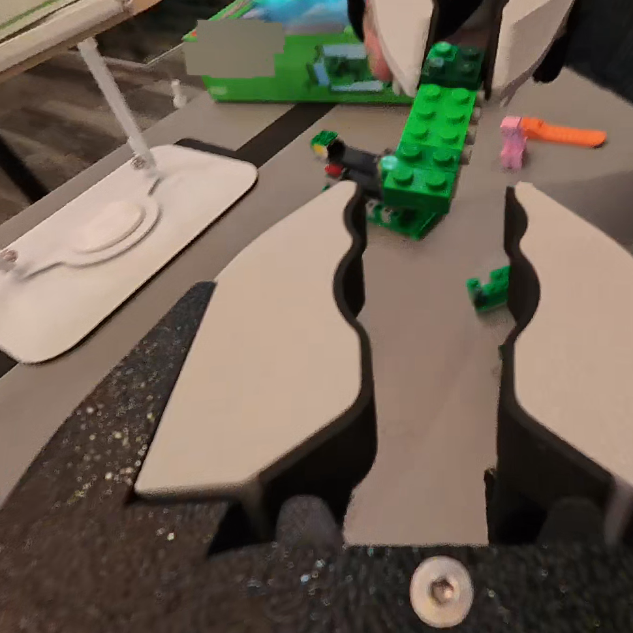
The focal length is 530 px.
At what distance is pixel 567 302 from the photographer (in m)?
0.083

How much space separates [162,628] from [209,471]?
0.018 meters

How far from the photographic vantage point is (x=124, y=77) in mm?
2596

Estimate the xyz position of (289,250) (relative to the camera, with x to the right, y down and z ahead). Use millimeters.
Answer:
(-4, -14, 104)

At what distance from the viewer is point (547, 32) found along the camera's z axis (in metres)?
0.135

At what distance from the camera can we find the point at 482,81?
0.138m

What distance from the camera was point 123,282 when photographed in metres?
0.444

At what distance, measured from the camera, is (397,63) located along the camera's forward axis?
0.141m

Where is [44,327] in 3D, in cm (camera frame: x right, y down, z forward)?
(-18.6, 0.0, 44.0)

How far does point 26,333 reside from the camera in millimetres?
443

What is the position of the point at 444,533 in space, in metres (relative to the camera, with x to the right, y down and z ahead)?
(0.062, 0.096, 0.254)

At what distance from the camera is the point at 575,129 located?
390mm

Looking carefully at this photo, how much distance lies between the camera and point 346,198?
4.54 inches
